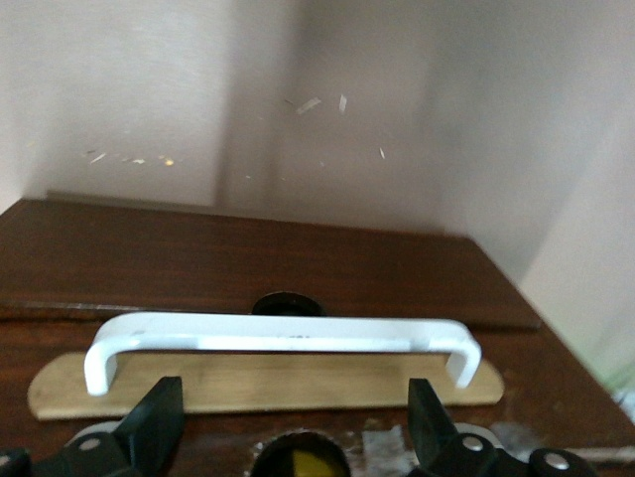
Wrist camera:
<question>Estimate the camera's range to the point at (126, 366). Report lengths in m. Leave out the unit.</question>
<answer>0.158</answer>
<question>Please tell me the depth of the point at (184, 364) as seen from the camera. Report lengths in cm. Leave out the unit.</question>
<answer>16.5</answer>
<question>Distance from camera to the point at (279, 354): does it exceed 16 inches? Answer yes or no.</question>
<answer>no</answer>
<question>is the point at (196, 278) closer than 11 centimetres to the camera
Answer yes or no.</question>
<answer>no</answer>
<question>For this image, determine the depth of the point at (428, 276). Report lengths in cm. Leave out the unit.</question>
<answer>26.7</answer>
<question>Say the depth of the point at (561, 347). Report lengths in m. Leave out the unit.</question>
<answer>0.233</answer>
